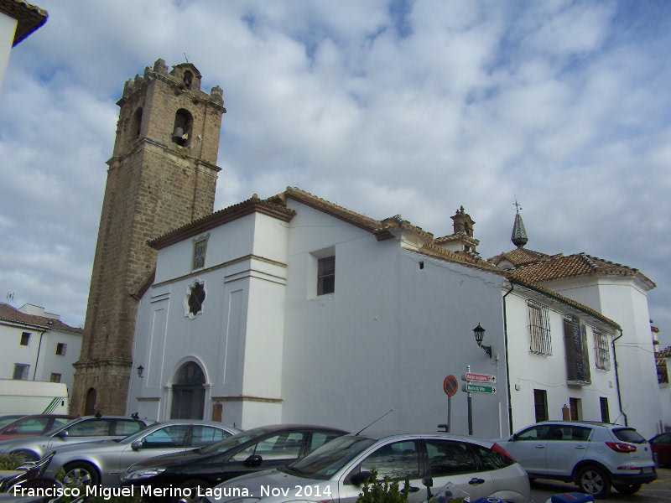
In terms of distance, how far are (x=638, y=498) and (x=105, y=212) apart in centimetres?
2339

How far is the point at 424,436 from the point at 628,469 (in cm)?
525

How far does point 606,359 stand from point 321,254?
10.2 m

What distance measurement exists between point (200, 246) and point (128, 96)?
12681mm

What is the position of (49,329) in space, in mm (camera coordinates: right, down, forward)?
(-19114, 5177, 36406)

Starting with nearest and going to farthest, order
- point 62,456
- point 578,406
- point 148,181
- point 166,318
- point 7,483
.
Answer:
point 7,483 < point 62,456 < point 578,406 < point 166,318 < point 148,181

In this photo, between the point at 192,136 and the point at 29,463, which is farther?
the point at 192,136

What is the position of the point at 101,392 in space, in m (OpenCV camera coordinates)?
(-9.17, 5.55, 21.41)

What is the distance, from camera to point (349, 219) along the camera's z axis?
623 inches

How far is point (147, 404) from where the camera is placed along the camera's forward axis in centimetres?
1888

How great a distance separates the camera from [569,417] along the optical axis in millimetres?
14328

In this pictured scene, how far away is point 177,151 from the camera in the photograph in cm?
2541

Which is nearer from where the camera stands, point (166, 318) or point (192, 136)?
point (166, 318)

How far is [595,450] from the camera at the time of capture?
31.2ft

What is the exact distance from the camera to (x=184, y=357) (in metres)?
17.9

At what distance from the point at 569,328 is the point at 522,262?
1316 cm

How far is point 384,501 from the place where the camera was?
4.43 meters

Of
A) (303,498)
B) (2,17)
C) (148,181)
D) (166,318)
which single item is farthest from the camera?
(148,181)

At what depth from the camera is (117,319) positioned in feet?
72.4

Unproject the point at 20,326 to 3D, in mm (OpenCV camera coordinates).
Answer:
(-20205, 4816, 35000)

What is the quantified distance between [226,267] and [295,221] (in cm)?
266

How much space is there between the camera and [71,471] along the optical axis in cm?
787

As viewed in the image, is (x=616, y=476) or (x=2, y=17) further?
(x=2, y=17)
